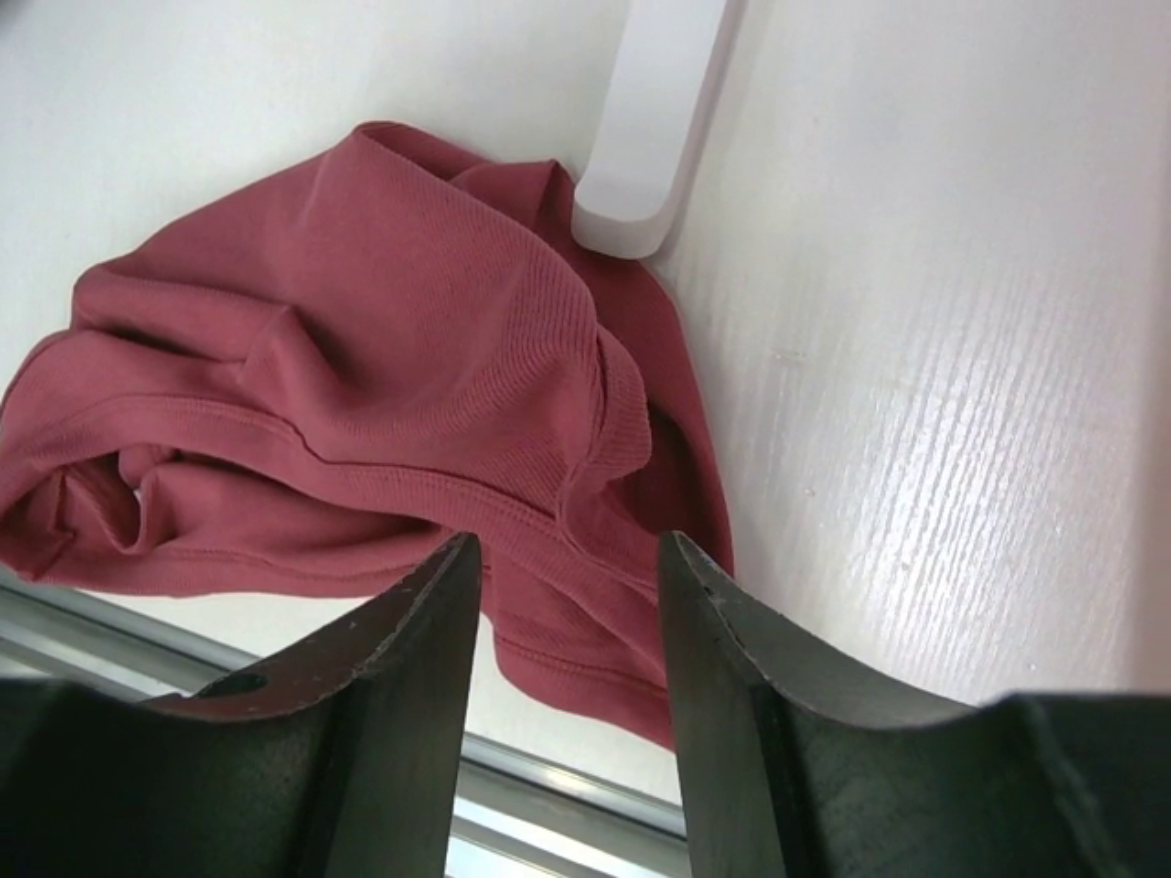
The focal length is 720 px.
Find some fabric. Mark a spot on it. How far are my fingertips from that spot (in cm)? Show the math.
Where the fingertips would meet: pixel (567, 542), depth ~ 14.9 cm
Fabric: pixel (368, 357), depth ~ 22.2 cm
Ahead = object depth - fingertip depth = 22.2 - 14.9 = 7.3 cm
Right of the fingertips ~ -6.4 cm
Down from the fingertips ~ -4.7 cm
Distance = sqrt(ahead**2 + right**2 + down**2) = sqrt(7.3**2 + (-6.4)**2 + (-4.7)**2) = 10.8 cm
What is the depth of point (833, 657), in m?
0.085
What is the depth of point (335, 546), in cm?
24.3
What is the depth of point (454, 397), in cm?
19.6
